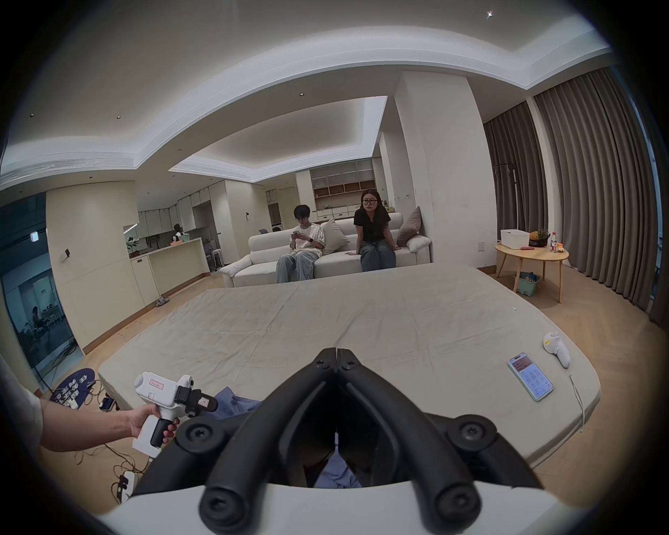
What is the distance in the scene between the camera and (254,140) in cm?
323.9

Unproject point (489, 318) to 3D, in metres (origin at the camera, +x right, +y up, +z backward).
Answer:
(0.529, -0.172, -0.530)

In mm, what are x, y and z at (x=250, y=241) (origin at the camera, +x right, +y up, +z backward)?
(-1322, 415, -2936)

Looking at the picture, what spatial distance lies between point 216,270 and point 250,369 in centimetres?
524.5

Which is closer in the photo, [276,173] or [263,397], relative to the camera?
[263,397]

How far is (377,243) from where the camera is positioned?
214.9 centimetres

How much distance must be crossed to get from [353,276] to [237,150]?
13.321 feet

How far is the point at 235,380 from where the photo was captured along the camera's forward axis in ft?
1.574

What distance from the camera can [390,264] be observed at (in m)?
1.982

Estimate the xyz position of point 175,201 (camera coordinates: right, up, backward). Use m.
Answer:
(-5.052, 2.107, -4.781)

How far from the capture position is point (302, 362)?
535mm

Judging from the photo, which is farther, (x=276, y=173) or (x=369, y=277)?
(x=276, y=173)

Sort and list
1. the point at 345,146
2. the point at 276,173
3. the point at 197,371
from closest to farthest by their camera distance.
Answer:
the point at 197,371 < the point at 345,146 < the point at 276,173

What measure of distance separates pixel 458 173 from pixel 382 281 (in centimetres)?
151.2

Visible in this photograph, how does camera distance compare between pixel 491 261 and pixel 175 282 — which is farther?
pixel 175 282

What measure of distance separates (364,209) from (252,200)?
512.6 cm

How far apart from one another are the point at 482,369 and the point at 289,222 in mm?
6816

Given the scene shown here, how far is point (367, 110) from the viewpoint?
2742 millimetres

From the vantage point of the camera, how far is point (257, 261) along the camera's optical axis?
286.8cm

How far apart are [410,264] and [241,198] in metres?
5.232

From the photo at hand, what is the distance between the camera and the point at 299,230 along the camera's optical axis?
2.505 m

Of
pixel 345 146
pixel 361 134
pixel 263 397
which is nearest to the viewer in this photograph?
pixel 263 397

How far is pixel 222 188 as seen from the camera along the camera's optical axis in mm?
4539
